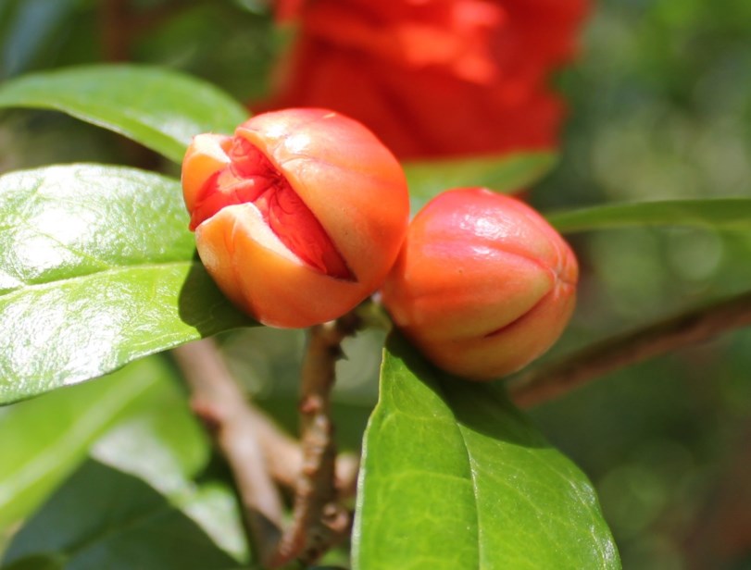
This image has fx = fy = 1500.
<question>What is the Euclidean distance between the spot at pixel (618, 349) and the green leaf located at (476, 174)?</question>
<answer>1.3 inches</answer>
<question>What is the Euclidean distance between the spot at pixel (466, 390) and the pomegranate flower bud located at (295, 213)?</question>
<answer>0.9 inches</answer>
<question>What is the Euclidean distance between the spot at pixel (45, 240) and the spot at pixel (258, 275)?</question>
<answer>0.7 inches</answer>
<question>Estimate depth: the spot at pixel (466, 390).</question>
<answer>4.9 inches</answer>
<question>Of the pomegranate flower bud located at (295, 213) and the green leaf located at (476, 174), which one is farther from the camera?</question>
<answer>the green leaf</answer>
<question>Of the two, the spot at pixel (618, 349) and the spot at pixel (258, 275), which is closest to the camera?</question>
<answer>the spot at pixel (258, 275)</answer>
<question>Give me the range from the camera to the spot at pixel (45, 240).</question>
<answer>4.6 inches</answer>
